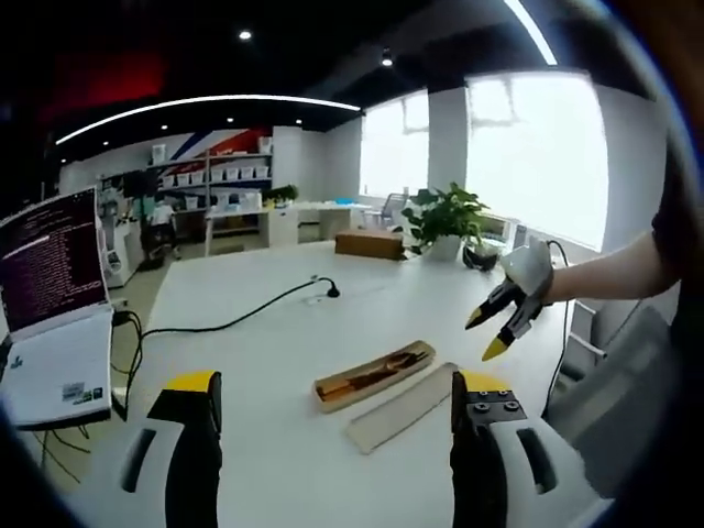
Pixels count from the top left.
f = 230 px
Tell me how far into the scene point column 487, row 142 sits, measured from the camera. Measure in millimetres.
2103 millimetres

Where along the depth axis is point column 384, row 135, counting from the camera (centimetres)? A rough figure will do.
376 centimetres

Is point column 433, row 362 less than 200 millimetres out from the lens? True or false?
false

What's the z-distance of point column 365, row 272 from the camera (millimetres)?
856 millimetres

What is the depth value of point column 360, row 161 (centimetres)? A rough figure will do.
446 centimetres

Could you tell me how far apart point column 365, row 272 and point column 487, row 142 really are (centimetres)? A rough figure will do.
256 centimetres

